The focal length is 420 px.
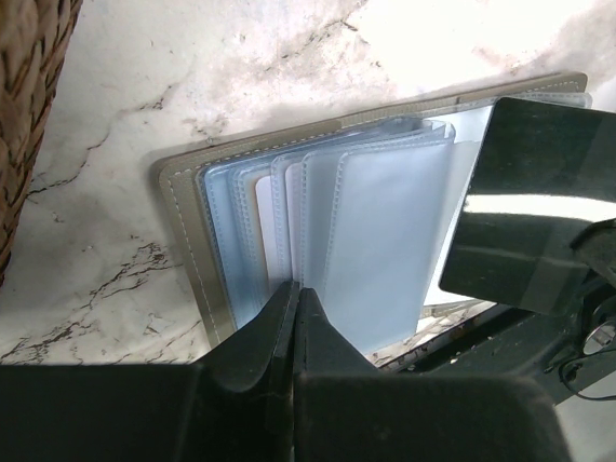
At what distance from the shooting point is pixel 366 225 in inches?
5.59

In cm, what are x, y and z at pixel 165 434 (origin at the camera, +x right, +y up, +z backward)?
(-1.1, -1.5, -3.2)

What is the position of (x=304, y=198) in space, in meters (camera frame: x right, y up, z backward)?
(-0.001, 0.010, -0.131)

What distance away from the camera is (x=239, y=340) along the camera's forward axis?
0.092 metres

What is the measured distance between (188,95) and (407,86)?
0.071m

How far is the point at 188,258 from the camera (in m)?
0.142

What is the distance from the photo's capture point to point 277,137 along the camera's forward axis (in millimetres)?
133

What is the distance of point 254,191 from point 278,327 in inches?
1.78

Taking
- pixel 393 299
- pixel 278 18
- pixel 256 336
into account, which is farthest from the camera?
pixel 393 299

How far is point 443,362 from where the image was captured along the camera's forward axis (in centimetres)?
24.1

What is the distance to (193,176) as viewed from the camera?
0.424ft

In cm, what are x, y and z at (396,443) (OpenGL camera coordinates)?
(0.6, -1.5, -2.9)

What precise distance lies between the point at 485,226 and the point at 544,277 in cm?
3.5

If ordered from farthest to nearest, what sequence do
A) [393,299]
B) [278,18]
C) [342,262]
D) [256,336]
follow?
[393,299] > [342,262] > [278,18] > [256,336]

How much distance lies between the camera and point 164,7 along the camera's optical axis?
0.106 m

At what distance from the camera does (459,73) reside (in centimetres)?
14.8

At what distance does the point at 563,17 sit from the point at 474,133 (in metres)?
0.049

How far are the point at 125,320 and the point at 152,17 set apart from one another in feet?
0.314

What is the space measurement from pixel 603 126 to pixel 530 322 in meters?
0.147

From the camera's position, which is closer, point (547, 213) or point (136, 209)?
point (136, 209)

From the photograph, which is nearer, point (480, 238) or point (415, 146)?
point (415, 146)

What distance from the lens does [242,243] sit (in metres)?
0.138
